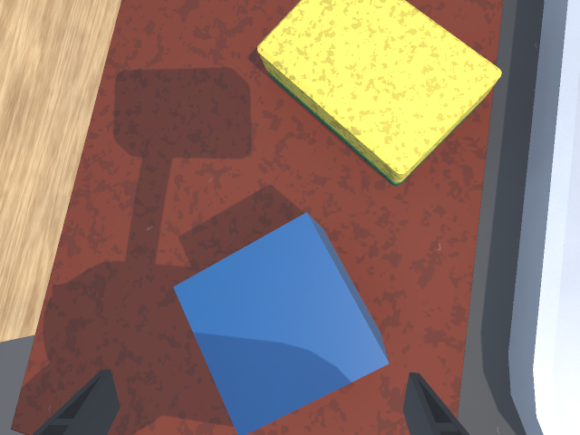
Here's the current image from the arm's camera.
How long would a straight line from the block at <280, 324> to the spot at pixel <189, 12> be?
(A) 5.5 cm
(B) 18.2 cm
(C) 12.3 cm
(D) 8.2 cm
B
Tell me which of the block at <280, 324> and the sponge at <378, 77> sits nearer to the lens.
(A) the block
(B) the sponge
A
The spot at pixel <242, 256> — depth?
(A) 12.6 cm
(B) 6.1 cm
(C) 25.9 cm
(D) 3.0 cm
A
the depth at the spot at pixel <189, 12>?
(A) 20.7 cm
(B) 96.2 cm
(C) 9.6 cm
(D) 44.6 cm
A
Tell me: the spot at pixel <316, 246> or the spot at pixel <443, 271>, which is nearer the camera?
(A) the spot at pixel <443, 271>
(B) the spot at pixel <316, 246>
B
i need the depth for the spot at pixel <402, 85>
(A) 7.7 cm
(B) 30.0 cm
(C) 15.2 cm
C
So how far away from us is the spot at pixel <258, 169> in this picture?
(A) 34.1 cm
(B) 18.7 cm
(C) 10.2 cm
B
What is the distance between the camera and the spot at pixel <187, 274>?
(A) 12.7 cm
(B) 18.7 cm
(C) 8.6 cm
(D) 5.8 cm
B
